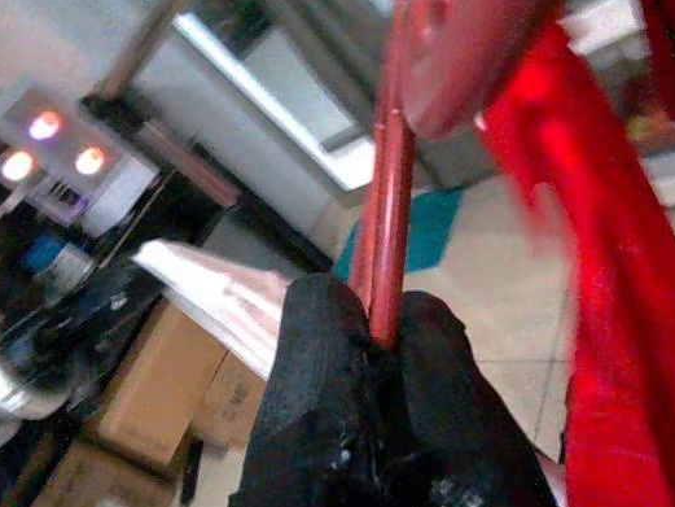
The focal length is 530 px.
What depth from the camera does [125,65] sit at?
18.28 inches

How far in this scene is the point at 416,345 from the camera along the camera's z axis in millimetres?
74

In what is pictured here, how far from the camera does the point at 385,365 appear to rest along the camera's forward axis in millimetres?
73

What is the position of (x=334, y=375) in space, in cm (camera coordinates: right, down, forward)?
(0.0, 1.5, 6.5)

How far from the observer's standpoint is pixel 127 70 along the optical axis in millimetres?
473

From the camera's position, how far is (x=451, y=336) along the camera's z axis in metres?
0.076

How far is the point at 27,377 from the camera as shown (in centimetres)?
30.1

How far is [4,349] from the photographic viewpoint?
29.9 cm

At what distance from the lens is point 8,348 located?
0.299 m

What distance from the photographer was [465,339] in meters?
0.080
